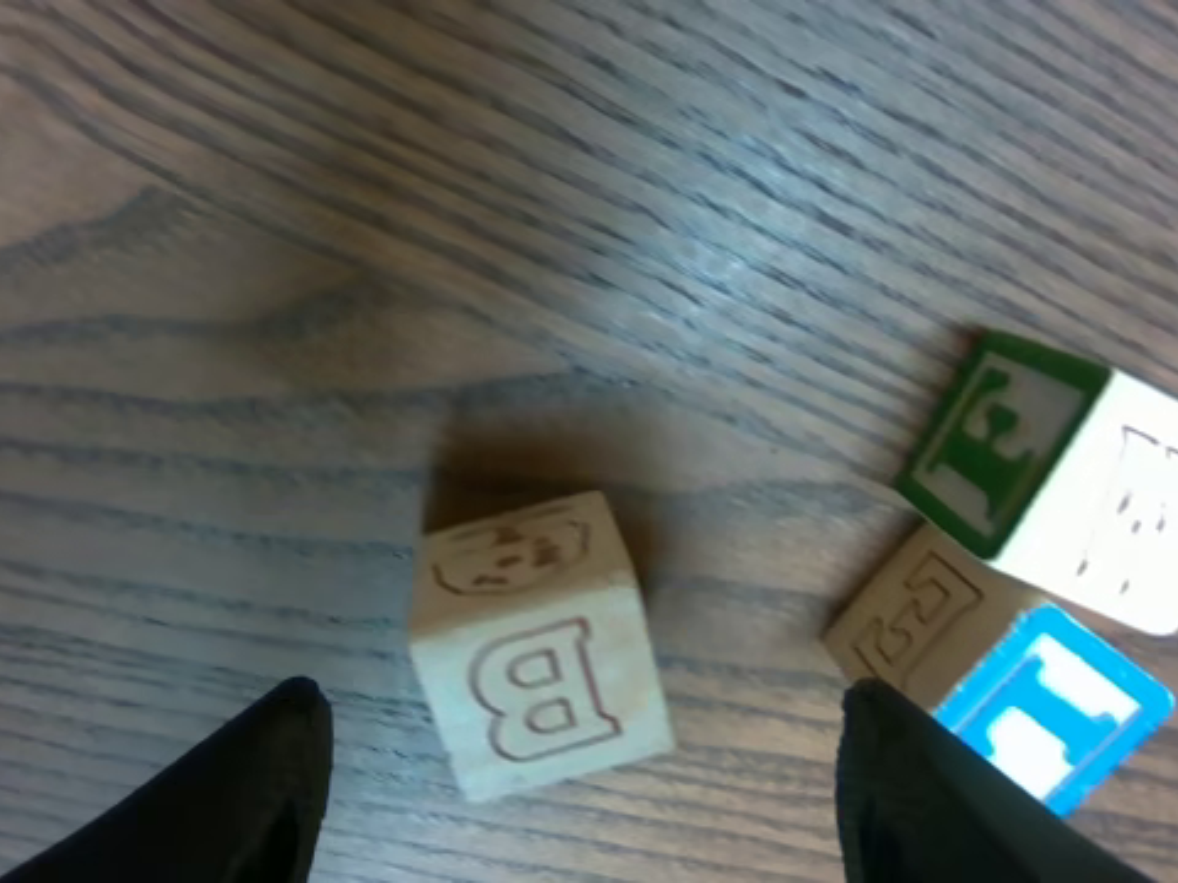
To wedge a folded napkin into the gap between the lettered block seen at [533, 661] and the small pale block seen at [948, 629], which side of the small pale block seen at [948, 629] should it go against, from the camera's view: right or left?
Answer: left
If the image were flipped vertically, which would be further left, the lettered block seen at [533, 661] or the small pale block seen at [948, 629]?
Answer: the lettered block
